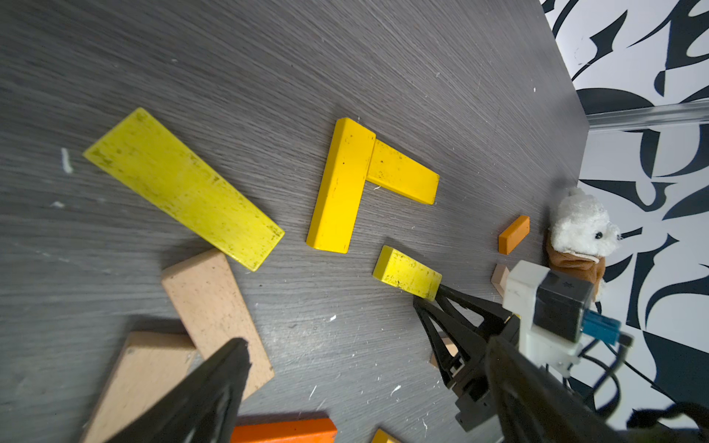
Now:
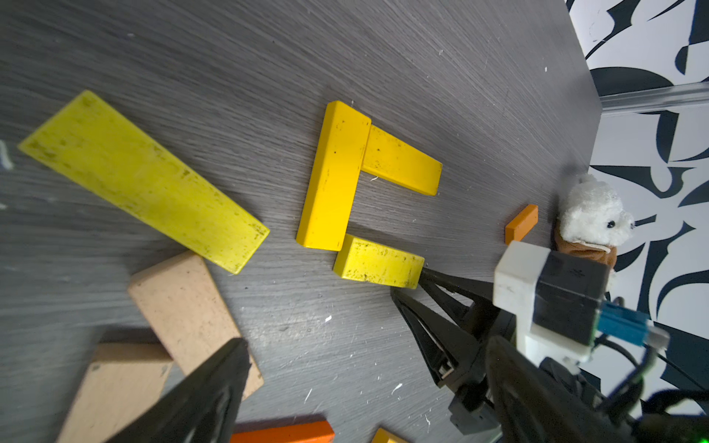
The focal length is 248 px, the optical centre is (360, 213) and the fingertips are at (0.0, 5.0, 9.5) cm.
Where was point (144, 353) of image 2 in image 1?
[171, 341]
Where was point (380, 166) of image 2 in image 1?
[383, 176]
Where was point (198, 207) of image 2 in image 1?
[225, 209]
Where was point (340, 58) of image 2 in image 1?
[348, 80]
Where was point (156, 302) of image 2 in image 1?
[185, 294]
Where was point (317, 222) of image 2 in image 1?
[326, 226]
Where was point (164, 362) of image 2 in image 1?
[188, 350]
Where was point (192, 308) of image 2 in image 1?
[215, 300]
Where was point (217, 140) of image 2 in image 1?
[241, 150]
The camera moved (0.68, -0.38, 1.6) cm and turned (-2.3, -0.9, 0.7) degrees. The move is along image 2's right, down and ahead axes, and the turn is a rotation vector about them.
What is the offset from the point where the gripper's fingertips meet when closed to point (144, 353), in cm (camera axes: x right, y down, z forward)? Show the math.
Same point in image 1: (171, 341)
Lens distortion: small
Corrected for the turn = (171, 341) rotated by (2.3, 0.9, -0.7) degrees = (182, 329)
Disparity in x = 182 - 144 = 38 px
Pixels from centre = 182 - 360 = -178 px
Depth = (focal length × move right - pixels from centre × move ahead) / disparity = (248 × 0.68 - (-178) × 1.6) / 38 = (168.64 - (-284.8)) / 38 = 453.44 / 38 = 11.9 cm
Right of the camera ≈ -10.4 cm
Down from the camera ≈ 6.3 cm
Offset = (right, down, depth) - fingertips = (-10.4, 6.3, 11.9) - (0.0, 5.0, 9.5) = (-10.4, 1.3, 2.4) cm
Between the fingers? no
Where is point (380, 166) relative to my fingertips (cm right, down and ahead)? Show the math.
Same point in image 1: (383, 176)
Lens distortion: small
Corrected for the turn = (383, 176) rotated by (2.3, 0.9, -0.7) degrees = (387, 165)
Disparity in x = 387 - 380 = 7 px, too small to triangulate
Depth ≈ 18.4 cm
Right of the camera ≈ 1.5 cm
Down from the camera ≈ -3.3 cm
Offset = (right, down, depth) - fingertips = (1.5, -3.3, 18.4) - (0.0, 5.0, 9.5) = (1.5, -8.3, 8.9) cm
Between the fingers? no
